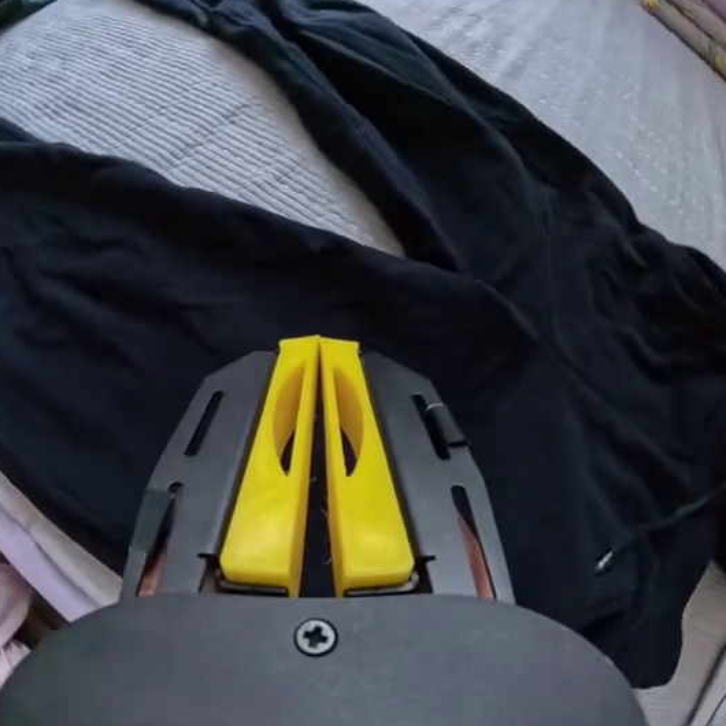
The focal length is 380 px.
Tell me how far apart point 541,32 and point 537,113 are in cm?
28.8

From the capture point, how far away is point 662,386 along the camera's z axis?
1.075 feet

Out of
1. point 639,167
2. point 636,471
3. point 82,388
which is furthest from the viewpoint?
point 639,167

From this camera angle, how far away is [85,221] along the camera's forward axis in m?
0.263

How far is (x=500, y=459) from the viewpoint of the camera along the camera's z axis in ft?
0.924

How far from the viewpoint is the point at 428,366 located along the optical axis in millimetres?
280

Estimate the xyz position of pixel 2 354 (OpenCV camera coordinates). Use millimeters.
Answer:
(-310, -2, 237)

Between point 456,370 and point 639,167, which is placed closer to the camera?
point 456,370

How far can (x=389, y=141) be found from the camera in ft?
1.103

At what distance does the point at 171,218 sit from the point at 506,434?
0.320 m

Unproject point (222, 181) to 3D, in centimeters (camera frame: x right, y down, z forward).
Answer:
(-12.8, -16.8, 31.3)

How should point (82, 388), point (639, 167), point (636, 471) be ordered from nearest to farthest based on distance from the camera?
point (82, 388) → point (636, 471) → point (639, 167)

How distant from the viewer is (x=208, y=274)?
279mm

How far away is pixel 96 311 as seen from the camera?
10.19 inches

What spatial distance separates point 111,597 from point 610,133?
80.6 centimetres

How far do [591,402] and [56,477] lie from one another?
446 millimetres

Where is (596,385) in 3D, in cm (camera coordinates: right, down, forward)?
(21.4, 2.3, 31.7)

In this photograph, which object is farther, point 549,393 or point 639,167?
point 639,167

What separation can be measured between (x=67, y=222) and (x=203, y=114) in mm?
182

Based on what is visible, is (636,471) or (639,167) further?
(639,167)

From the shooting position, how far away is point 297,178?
32.7 cm

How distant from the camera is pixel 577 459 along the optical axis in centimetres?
29.0

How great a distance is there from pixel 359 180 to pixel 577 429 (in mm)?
293
